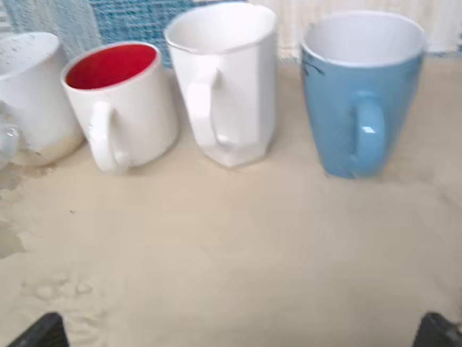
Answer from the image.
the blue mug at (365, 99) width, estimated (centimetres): 7
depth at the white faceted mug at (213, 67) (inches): 9
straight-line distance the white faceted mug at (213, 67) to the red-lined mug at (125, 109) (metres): 0.09
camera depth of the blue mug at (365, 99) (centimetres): 22
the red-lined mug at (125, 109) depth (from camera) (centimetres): 28
